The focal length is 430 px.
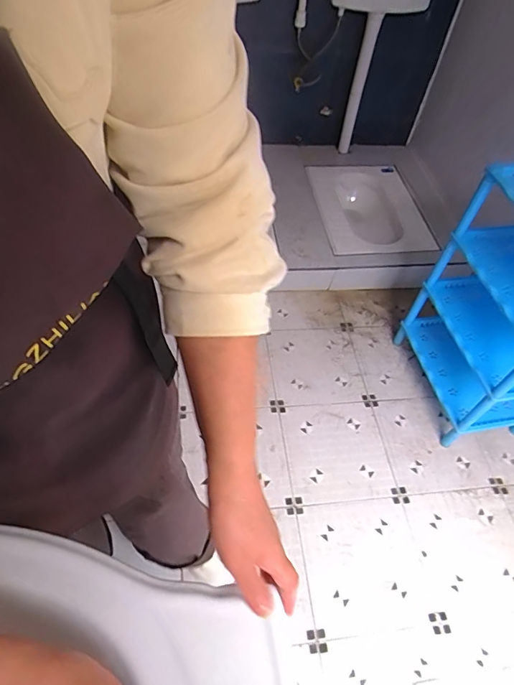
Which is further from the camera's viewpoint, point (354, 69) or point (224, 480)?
point (354, 69)

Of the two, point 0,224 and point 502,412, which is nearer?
point 0,224

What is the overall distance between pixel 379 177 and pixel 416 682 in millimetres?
1736

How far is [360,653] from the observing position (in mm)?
962

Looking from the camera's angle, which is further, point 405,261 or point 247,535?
point 405,261

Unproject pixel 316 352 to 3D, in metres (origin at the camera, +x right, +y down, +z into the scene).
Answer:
(0.200, 0.035, 1.464)

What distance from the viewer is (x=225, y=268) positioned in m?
0.308

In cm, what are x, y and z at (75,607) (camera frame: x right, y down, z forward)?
(-14.8, 21.6, 35.4)

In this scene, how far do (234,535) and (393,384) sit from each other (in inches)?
46.31

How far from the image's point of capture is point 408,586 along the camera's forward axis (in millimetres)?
1047

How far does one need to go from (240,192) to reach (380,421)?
3.790 feet

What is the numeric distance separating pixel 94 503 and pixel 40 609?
0.177 meters

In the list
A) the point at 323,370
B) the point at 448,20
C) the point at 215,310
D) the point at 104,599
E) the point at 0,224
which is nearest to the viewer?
the point at 0,224

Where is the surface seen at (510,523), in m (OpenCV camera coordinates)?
(0.677, 0.483, 1.161)

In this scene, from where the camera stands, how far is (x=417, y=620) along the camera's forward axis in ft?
3.302

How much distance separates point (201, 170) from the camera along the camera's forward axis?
0.278m

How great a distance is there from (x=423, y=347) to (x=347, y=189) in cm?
88.0

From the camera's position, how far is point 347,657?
0.956 m

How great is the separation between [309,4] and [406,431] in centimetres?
146.7

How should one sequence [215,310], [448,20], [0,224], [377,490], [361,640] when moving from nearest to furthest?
[0,224], [215,310], [361,640], [377,490], [448,20]

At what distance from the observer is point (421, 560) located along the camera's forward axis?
108.6 cm

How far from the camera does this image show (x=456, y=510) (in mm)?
1172

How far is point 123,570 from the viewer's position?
373 millimetres
